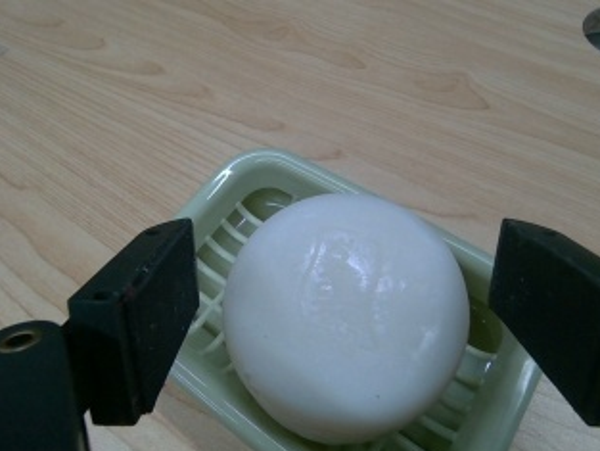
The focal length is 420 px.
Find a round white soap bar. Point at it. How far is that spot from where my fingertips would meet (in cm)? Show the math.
Where the fingertips would meet: at (342, 254), depth ≈ 11.2 cm
Round white soap bar: at (346, 302), depth ≈ 10.4 cm
Forward = object depth − fingertip depth = 10.4 − 11.2 = -0.8 cm
Right of the fingertips ≈ 0.0 cm
Down from the fingertips ≈ 1.1 cm
Distance = √(forward² + right² + down²) = √((-0.8)² + 0.0² + 1.1²) = 1.4 cm
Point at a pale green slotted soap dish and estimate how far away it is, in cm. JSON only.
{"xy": [466, 427], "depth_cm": 11.1}
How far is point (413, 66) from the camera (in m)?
0.22
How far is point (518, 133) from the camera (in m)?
0.19
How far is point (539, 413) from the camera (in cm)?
13.5
